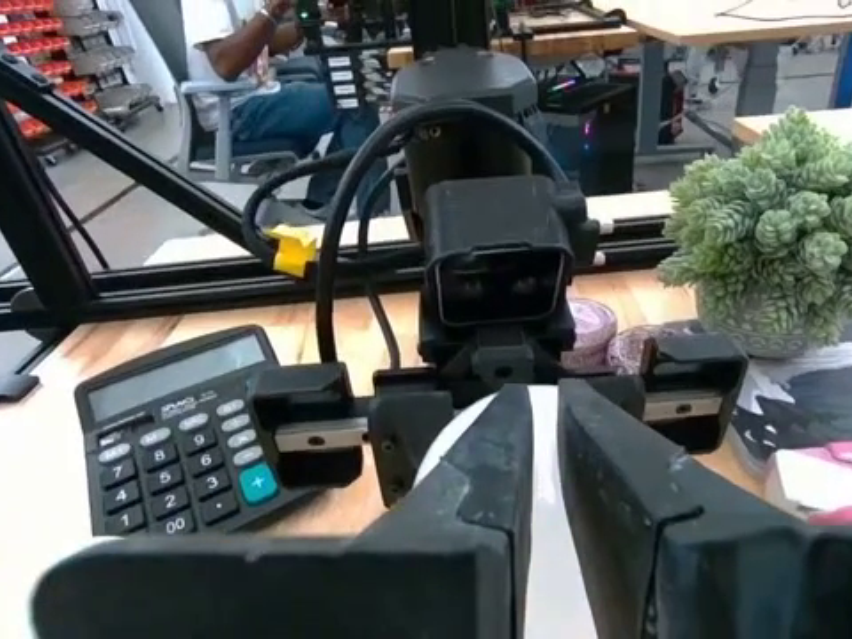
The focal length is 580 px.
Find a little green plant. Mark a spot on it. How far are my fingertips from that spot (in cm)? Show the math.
Where the fingertips would meet: pixel (545, 414), depth ≈ 10.9 cm
Little green plant: pixel (799, 236), depth ≈ 30.7 cm
Ahead = object depth − fingertip depth = 30.7 − 10.9 = 19.8 cm
Right of the fingertips ≈ 15.5 cm
Down from the fingertips ≈ -6.0 cm
Straight-line distance = √(ahead² + right² + down²) = √(19.8² + 15.5² + (-6.0)²) = 25.9 cm
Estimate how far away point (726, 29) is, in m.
1.691
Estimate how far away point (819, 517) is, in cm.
24.9
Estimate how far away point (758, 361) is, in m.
0.380
